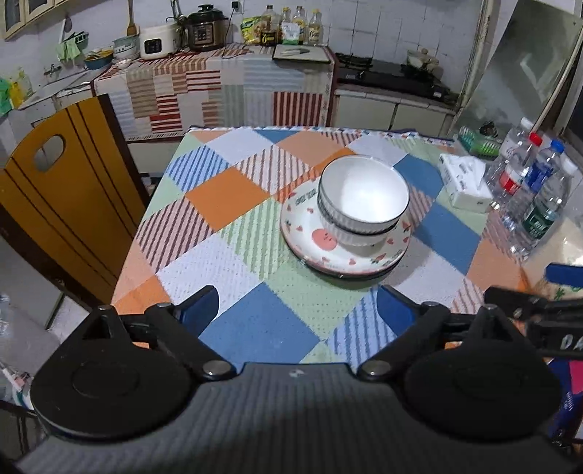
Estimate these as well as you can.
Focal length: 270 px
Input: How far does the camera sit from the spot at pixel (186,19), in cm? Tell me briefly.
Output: The camera sees the spot at pixel (186,19) at a depth of 112.4 centimeters.
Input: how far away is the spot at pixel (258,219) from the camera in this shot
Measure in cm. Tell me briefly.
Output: The distance between the lens and the spot at pixel (258,219) is 45.8 centimeters.
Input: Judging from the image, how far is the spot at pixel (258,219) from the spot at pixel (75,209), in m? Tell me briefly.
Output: From the spot at pixel (258,219) to the spot at pixel (75,209) it is 0.414 meters.
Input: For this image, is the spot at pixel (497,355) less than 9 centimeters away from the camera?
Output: yes
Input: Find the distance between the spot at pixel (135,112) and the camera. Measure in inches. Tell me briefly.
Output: The estimated depth of the spot at pixel (135,112) from the camera is 49.2 inches.
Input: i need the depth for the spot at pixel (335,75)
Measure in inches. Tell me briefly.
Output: Measured from the camera, the spot at pixel (335,75) is 46.9 inches away.
